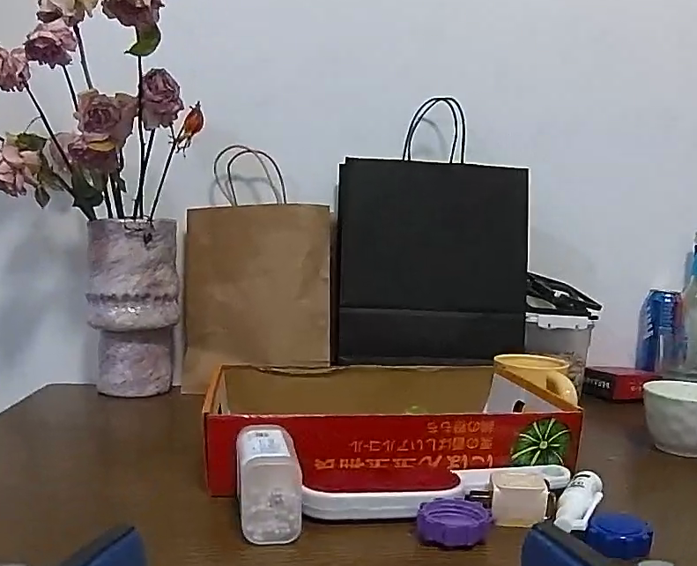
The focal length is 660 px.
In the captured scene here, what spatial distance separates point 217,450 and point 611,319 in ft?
2.42

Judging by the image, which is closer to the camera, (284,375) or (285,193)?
(284,375)

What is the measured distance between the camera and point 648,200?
1007 millimetres

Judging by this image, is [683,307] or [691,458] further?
[683,307]

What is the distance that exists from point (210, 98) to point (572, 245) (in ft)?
1.97

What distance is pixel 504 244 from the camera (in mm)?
875

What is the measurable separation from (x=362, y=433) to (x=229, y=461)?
0.11 m

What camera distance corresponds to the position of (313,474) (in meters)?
0.51

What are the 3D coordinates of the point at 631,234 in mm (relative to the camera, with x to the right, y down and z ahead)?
(460, -90, 1008)

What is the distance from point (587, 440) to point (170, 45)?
804 millimetres

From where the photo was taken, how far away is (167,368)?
0.89 metres

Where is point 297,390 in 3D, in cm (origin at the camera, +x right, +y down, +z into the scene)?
(-5.8, 12.2, 74.3)

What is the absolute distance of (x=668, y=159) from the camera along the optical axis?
1006 mm

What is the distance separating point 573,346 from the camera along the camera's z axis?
0.90 meters

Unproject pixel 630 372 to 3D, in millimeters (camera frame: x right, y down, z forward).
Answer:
(439, 129, 954)

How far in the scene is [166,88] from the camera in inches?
29.91

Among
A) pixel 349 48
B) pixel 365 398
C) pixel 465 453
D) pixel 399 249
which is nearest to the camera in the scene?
pixel 465 453

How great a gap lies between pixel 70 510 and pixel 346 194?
544 millimetres

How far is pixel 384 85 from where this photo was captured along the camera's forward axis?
968 millimetres

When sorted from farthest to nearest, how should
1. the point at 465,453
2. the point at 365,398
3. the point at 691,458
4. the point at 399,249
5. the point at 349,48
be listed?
the point at 349,48
the point at 399,249
the point at 365,398
the point at 691,458
the point at 465,453

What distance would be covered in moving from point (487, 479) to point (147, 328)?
512 millimetres

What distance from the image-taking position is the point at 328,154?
968mm

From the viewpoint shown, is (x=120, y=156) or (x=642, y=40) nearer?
(x=120, y=156)
